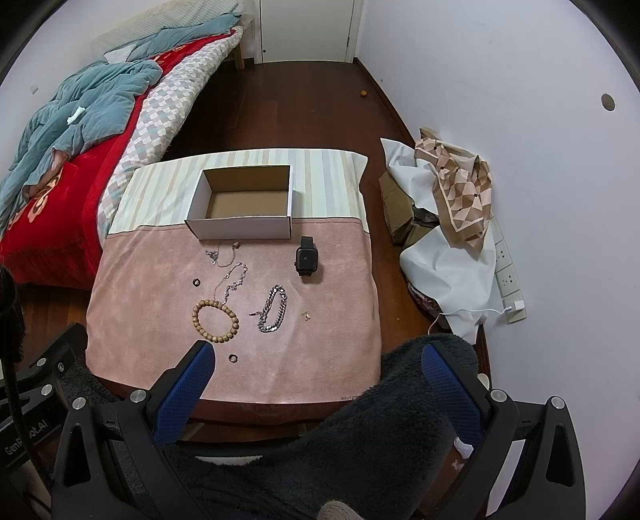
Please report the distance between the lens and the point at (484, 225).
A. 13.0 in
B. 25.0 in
B.
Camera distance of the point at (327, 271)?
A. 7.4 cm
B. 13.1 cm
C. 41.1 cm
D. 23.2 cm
C.
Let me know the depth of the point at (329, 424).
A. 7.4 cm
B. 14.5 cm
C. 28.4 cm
C.
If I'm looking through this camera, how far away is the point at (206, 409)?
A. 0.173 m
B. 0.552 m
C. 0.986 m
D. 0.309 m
D.
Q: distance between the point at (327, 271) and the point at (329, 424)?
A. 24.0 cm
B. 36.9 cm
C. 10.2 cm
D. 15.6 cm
A.
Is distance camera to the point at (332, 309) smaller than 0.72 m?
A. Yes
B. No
A.
